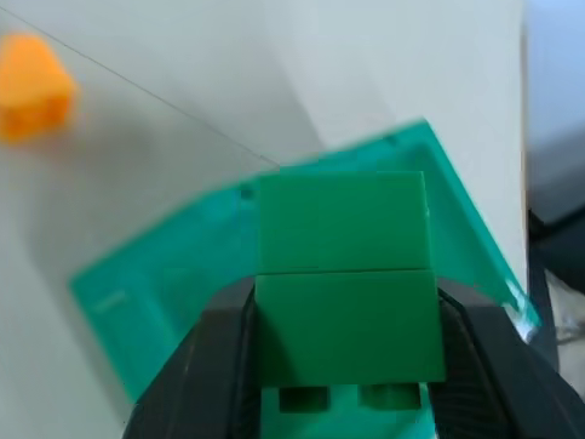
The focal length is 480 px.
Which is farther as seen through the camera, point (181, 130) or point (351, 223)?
point (181, 130)

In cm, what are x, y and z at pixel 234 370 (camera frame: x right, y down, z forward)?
(-0.8, 2.1, 6.4)

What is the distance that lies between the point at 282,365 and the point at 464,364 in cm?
2.9

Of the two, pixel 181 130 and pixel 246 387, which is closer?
pixel 246 387

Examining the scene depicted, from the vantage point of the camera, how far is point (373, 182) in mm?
89

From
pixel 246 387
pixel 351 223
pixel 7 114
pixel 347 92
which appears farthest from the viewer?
pixel 347 92

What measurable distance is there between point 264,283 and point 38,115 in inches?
6.86

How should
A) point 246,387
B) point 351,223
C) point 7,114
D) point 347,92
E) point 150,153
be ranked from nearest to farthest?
point 246,387, point 351,223, point 7,114, point 150,153, point 347,92

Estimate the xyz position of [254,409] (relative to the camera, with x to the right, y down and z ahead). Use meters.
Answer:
(-0.006, 0.029, 0.073)

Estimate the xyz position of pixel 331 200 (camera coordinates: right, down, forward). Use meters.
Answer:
(0.007, -0.003, 0.088)

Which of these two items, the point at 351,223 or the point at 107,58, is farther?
the point at 107,58

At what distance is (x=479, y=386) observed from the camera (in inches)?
2.47

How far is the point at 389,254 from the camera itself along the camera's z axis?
8.3 cm

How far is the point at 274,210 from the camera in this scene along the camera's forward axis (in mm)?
88

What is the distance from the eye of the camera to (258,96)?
0.308 metres

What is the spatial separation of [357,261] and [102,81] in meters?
0.221

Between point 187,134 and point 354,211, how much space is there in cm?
20.5

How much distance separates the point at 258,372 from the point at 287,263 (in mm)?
19

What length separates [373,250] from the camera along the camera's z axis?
0.275 feet

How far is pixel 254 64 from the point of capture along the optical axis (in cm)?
31.7

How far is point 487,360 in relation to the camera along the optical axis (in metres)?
0.063

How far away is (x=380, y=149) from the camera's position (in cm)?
21.7

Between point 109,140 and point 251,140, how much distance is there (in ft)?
0.270
